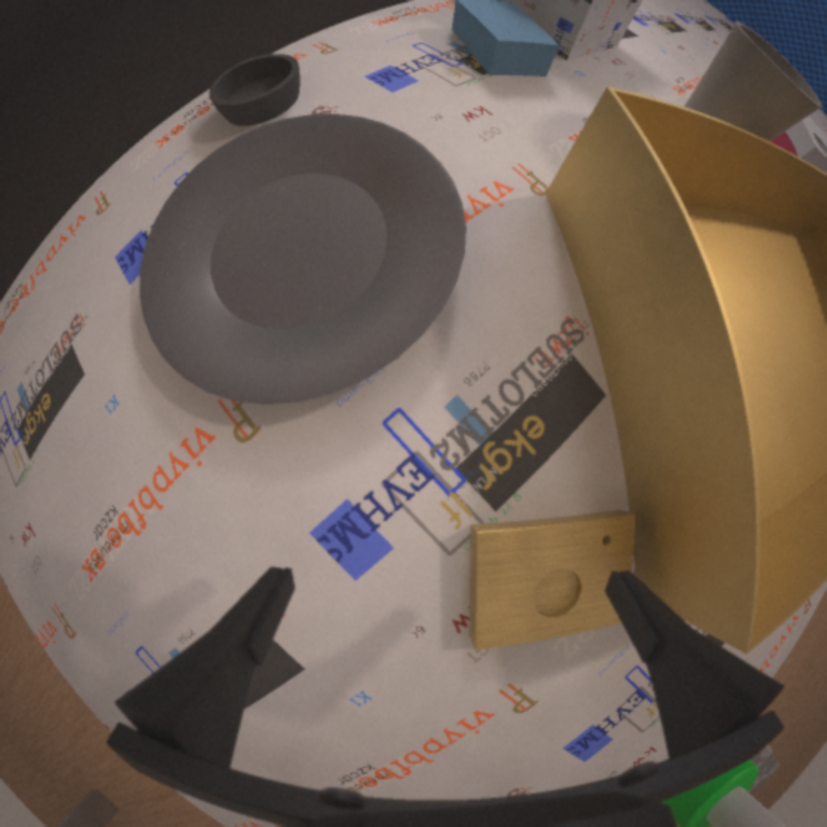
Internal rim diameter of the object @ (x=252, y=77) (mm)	48 mm
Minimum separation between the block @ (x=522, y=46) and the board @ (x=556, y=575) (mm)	269 mm
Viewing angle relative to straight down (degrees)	6 degrees
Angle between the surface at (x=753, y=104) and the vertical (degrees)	5 degrees
